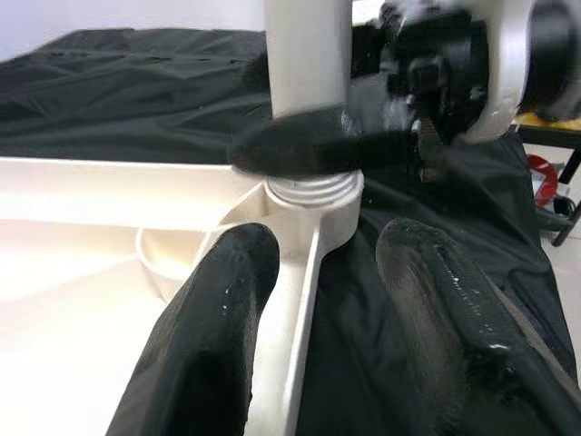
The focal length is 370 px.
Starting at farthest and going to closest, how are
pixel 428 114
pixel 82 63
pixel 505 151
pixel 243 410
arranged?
1. pixel 82 63
2. pixel 505 151
3. pixel 428 114
4. pixel 243 410

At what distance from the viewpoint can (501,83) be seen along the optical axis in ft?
0.396

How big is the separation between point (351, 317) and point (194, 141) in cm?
21.3

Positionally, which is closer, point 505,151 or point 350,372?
point 350,372

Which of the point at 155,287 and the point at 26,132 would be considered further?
the point at 26,132

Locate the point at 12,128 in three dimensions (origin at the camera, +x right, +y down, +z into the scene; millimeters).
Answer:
(-282, -88, 360)

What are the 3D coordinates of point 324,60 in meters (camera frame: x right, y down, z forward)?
(0.011, -0.059, 0.137)

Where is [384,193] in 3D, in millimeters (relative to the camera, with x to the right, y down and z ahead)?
(62, -16, 251)

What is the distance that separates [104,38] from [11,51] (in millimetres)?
122

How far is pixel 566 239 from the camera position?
3.277 ft

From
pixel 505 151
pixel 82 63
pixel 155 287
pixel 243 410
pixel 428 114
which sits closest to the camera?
pixel 243 410

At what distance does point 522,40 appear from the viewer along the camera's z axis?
0.117 meters

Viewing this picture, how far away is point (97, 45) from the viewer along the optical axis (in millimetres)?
526

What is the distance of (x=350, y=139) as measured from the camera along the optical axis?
0.122 m

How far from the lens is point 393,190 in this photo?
253 millimetres

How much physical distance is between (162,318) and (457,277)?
54 millimetres

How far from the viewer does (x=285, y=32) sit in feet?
0.442

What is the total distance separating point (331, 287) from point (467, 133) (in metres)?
0.105

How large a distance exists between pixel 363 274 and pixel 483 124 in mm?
102

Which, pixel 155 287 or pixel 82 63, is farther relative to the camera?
pixel 82 63

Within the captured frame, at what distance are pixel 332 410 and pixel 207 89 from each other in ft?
1.128

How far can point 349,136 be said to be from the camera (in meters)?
0.122

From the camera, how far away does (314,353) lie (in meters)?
0.171
